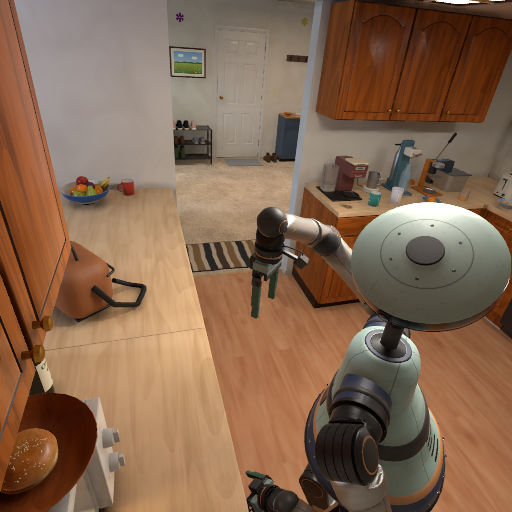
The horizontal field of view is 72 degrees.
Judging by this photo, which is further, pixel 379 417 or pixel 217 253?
pixel 217 253

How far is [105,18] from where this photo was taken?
79.13 inches

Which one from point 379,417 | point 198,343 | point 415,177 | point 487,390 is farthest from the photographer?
point 415,177

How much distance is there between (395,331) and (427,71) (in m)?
2.300

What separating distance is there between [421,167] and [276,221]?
2.900 meters

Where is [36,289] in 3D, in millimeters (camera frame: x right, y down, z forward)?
(-382, 58, 615)

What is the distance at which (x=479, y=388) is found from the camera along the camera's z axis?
2.367m

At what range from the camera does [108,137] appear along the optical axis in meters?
2.331

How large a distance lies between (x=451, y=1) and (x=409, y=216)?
1.055 metres

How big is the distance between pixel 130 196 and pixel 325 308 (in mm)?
1764

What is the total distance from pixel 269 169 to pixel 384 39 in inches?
156.67

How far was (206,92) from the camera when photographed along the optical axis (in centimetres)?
589.5

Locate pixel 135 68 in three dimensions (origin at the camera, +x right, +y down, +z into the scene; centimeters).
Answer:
(-74.0, -115.2, 217.4)

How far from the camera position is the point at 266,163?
641.0 centimetres

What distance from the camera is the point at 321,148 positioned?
279.7cm

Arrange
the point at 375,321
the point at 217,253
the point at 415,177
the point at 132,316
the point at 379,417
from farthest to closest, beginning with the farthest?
the point at 217,253 > the point at 415,177 > the point at 132,316 > the point at 375,321 > the point at 379,417

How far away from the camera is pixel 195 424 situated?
103.4 centimetres

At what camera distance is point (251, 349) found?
8.280 ft

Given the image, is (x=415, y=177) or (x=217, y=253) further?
(x=217, y=253)

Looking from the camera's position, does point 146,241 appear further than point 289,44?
No

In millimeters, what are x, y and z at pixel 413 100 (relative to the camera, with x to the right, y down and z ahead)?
(1090, -1076, 2450)

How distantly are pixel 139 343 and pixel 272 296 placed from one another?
0.624 metres

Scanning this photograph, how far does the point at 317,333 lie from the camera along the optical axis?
2.711 meters
